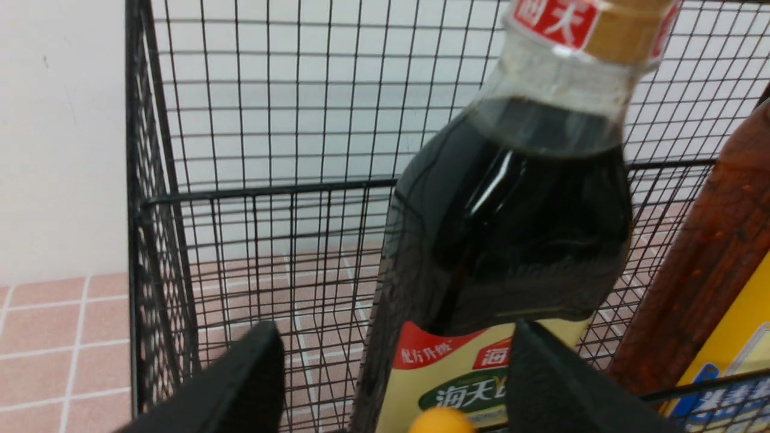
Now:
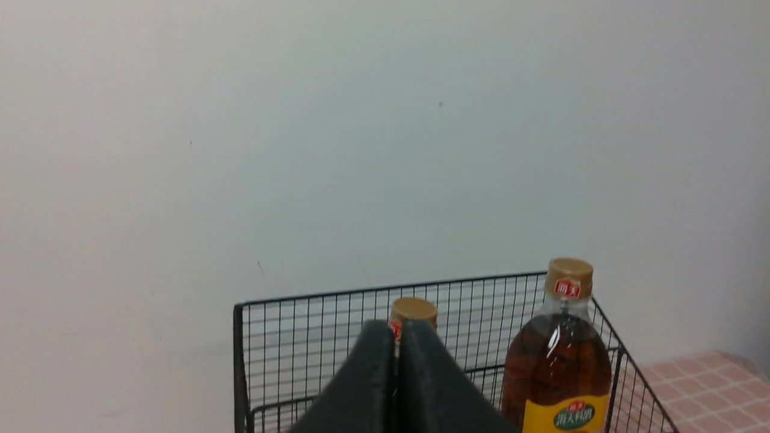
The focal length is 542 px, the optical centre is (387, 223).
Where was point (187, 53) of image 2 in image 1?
out of view
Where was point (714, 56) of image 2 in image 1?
out of view
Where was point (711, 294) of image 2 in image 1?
out of view
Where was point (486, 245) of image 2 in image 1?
out of view
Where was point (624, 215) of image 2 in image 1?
out of view
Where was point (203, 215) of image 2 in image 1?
out of view
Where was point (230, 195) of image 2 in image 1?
out of view
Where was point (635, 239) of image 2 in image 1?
out of view
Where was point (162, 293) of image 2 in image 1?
out of view
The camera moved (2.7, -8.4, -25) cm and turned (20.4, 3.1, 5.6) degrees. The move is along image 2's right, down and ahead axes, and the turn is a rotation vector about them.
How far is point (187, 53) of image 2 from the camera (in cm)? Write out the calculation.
Match in image 1: out of view, so can't triangulate
Estimated depth ≈ 48.7 cm
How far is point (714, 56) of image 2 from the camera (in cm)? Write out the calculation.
Match in image 1: out of view, so can't triangulate
Estimated depth ≈ 71.2 cm
